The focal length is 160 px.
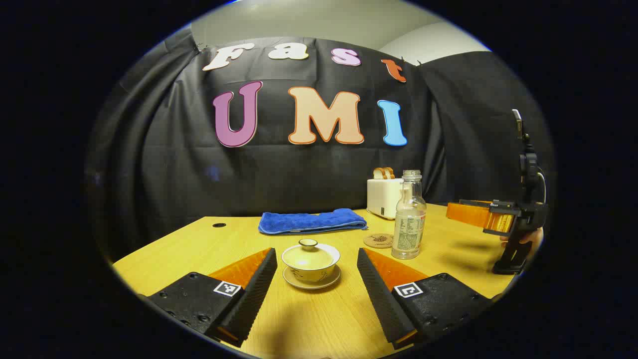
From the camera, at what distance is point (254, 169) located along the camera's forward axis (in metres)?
0.614

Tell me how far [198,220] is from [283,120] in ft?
1.969

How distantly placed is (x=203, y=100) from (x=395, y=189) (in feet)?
3.057

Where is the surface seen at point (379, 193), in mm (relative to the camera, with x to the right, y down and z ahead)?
(228, 44, 557)

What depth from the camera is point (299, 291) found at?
0.173 metres

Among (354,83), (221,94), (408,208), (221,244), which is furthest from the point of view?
(354,83)

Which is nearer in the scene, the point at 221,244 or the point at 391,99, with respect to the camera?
the point at 221,244

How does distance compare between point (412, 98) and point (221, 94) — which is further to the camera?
point (412, 98)

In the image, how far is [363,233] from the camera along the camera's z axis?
41.4 cm

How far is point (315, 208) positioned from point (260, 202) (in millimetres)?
236

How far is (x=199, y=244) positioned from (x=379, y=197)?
0.604 m

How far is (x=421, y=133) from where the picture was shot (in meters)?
0.696

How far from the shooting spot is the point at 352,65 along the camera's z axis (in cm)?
65.3

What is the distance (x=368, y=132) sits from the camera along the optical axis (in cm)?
68.4

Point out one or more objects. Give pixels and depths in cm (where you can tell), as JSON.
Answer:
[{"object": "pale lidded teacup", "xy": [310, 261], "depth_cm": 18.1}, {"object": "wooden table", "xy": [319, 319]}, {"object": "folded blue towel", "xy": [311, 221], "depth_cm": 45.6}, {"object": "round cork coaster", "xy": [379, 241], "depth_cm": 33.7}]

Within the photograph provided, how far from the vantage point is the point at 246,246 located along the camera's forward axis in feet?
1.100

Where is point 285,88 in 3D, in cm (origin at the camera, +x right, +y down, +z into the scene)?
(-14.7, -48.7, 59.5)

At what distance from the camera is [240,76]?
548mm
